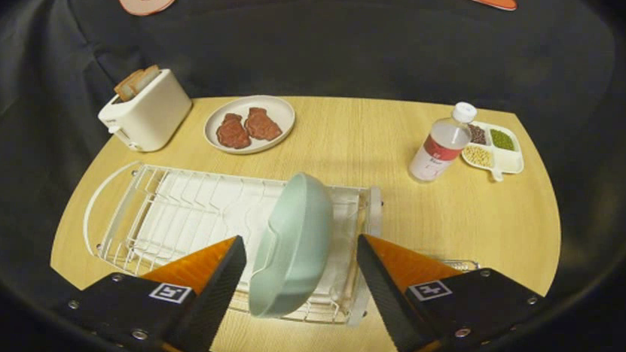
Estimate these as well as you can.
From the viewpoint of this photo, the spot at pixel (248, 57) is 52 cm away.
From the viewpoint of this photo, the spot at pixel (455, 205) is 38 cm away.
From the viewpoint of this photo, the spot at pixel (165, 214) is 39 cm away.
From the viewpoint of this photo, the spot at pixel (177, 300) is 7 cm away.
From the viewpoint of this photo, the spot at pixel (401, 5) is 35 cm away.
From the viewpoint of this photo, the spot at pixel (446, 230) is 36 cm away.
